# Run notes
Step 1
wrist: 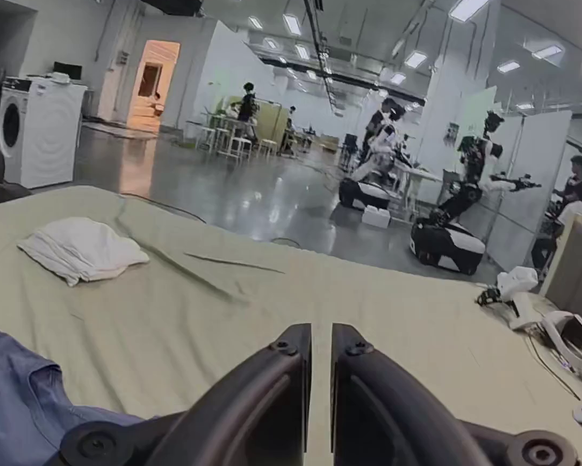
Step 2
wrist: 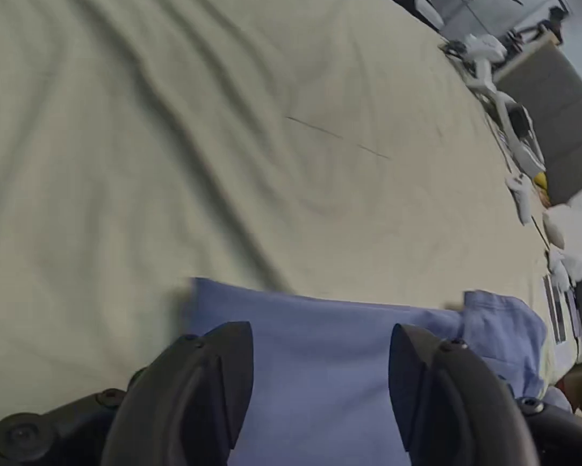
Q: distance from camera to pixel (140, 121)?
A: about 0.7 feet
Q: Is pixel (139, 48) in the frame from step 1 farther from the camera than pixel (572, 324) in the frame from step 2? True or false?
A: true
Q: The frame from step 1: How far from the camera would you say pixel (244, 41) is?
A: about 21.1 feet
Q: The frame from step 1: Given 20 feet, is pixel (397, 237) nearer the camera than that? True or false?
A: true
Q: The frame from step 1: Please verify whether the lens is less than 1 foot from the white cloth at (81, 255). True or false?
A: false
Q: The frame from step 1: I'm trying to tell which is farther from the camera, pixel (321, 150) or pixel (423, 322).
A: pixel (321, 150)
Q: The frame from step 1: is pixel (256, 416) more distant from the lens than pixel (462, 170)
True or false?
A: false
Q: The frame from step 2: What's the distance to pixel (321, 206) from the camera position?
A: about 0.9 feet
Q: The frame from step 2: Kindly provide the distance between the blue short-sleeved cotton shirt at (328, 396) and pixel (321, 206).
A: about 0.5 feet
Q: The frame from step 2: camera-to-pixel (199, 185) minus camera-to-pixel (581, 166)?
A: about -1.5 feet
